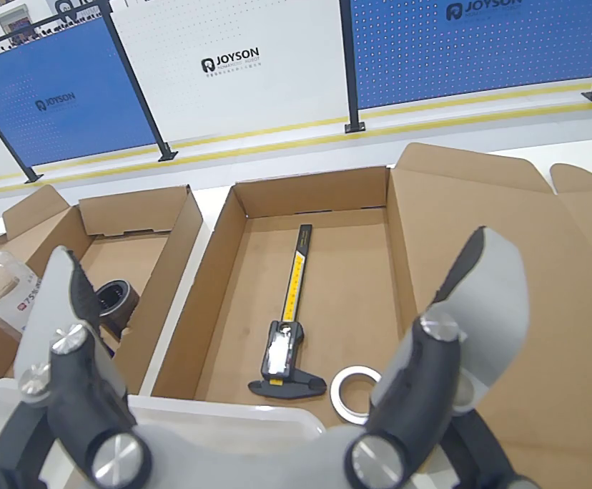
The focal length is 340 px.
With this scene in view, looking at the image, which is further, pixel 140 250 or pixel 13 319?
pixel 140 250

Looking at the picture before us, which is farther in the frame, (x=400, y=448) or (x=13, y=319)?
(x=13, y=319)

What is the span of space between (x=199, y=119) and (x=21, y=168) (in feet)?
6.462

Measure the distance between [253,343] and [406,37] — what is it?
7.393ft

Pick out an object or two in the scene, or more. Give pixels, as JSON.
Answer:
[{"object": "metal ring", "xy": [336, 396]}]

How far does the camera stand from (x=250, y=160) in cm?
236.8

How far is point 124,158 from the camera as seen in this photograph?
2.837 metres

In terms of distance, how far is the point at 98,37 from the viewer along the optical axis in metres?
2.111

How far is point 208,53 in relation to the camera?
2.154 m

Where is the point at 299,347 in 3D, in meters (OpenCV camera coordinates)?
(0.005, 0.104, 0.355)

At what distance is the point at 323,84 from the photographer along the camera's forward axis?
226.6 cm

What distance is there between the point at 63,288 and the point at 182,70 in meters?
2.573

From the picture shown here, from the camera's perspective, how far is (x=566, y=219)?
404 mm

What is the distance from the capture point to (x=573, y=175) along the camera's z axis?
17.68 inches

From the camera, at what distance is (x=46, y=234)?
0.481 metres

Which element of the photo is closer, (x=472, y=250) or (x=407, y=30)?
(x=472, y=250)

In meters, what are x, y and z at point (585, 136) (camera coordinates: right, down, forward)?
(1.515, -0.564, 1.862)

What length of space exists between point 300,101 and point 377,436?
2.509m
